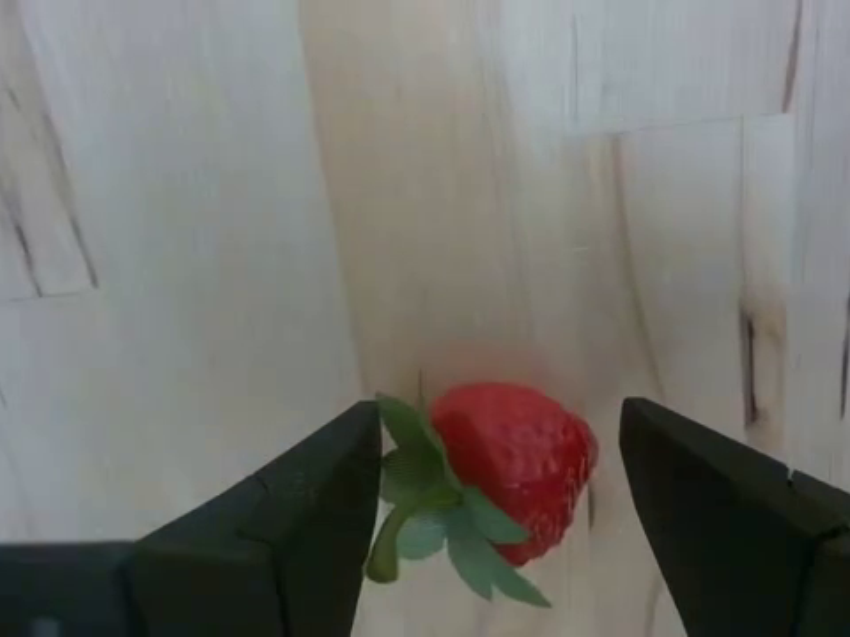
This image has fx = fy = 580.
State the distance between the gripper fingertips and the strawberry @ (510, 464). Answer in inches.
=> 0.3 in.
